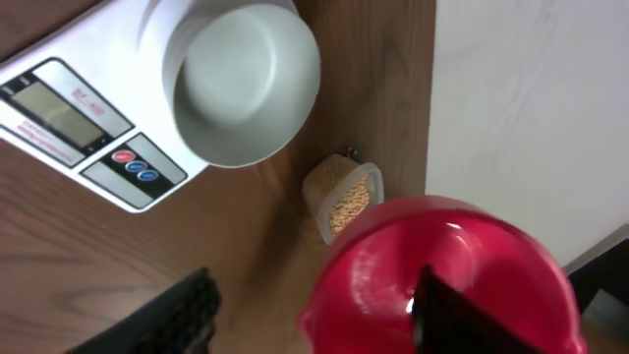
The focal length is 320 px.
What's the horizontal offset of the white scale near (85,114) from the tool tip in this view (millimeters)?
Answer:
It's 159 mm to the left.
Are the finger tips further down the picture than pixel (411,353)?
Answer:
No.
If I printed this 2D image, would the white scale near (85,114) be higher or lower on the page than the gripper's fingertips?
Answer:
In the 2D image, the white scale near (85,114) appears higher than the gripper's fingertips.
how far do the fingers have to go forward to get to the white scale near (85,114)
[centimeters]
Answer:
About 14.3 cm, forward only.
